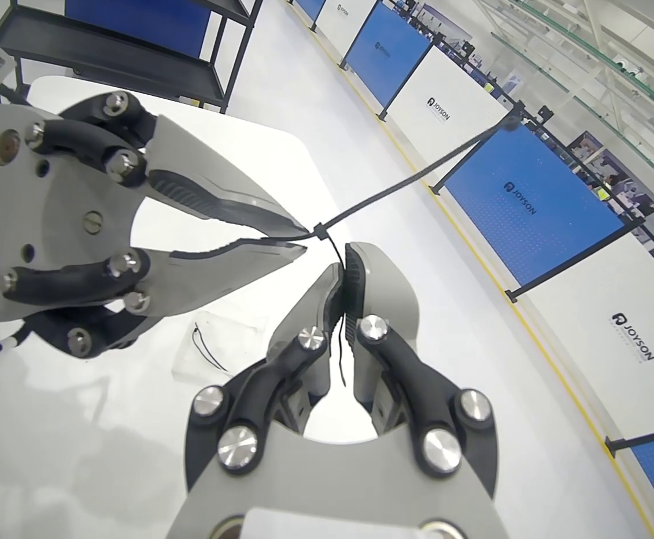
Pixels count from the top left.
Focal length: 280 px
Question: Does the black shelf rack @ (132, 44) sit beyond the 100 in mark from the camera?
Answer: no

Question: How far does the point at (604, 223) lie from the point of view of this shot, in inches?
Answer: 78.9 in

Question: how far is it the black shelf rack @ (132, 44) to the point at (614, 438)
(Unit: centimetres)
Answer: 405.2 cm

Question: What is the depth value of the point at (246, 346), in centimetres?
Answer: 40.2 cm

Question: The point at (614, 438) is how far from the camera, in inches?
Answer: 78.6 in

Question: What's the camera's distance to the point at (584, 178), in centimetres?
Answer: 214.2 cm

